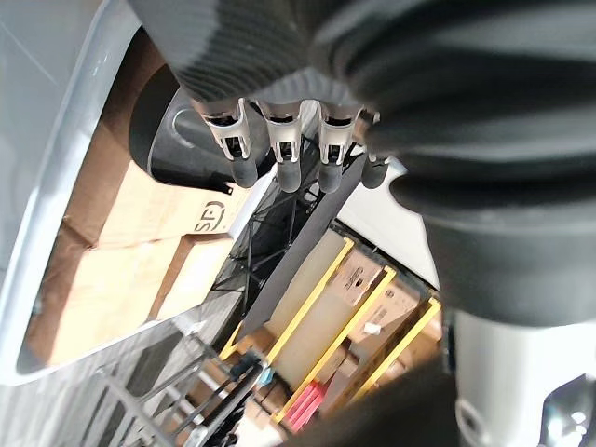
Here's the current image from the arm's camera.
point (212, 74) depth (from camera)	8.3 centimeters
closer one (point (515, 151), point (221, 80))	point (515, 151)
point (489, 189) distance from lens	5.0 centimeters
